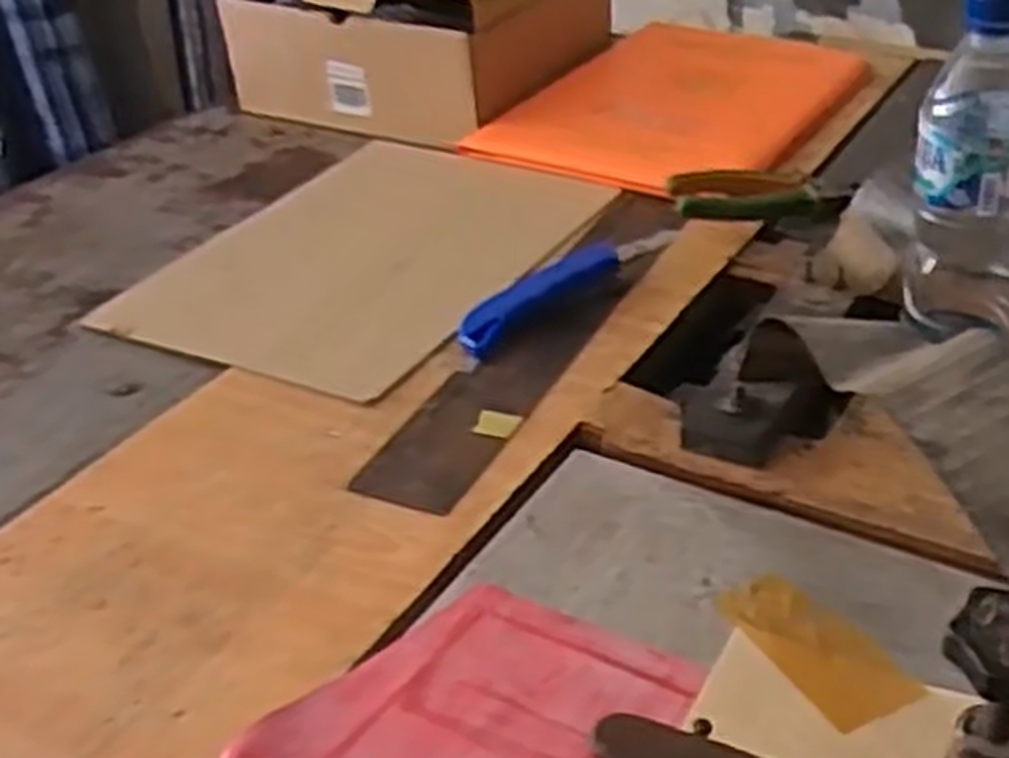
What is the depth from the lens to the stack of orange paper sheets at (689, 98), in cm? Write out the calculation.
Opposite edges: (458, 148), (869, 71)
Physical span parallel to the image plane: about 36.6 cm
Span in the image = sqrt((869 - 458)^2 + (148 - 71)^2) = 418 px
Focal length: about 1160 px
Depth = focal length * physical span / span in the image = 1160 * 36.6 / 418 = 101.6 cm
